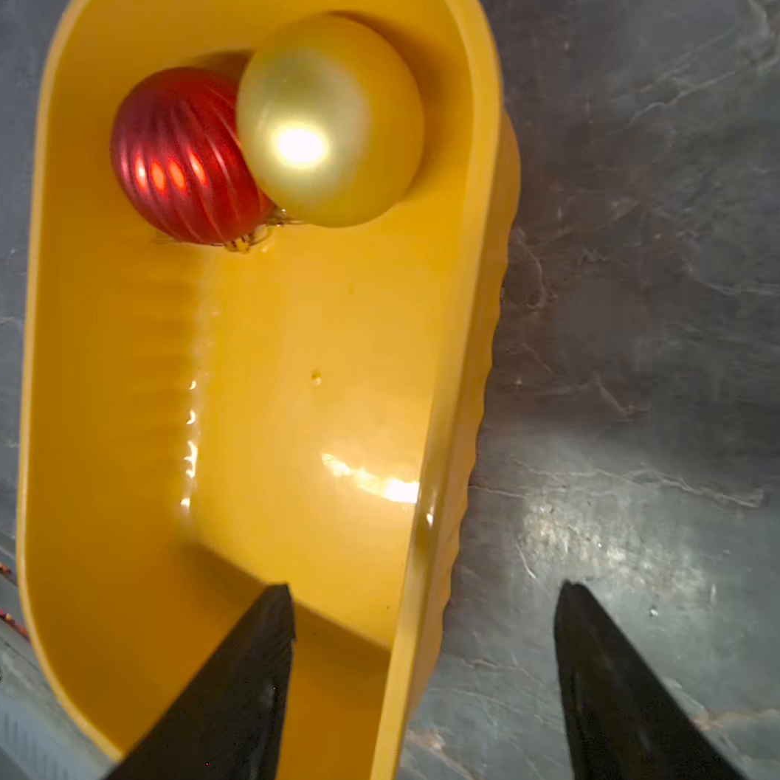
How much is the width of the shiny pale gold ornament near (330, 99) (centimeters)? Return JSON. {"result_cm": 5.5}
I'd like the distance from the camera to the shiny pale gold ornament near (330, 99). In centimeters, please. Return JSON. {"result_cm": 13.7}
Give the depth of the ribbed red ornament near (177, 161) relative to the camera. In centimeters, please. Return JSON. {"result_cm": 16.3}
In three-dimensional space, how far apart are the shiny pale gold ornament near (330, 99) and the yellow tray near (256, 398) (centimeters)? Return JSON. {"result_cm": 12.5}
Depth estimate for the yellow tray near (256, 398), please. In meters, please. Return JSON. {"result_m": 0.215}
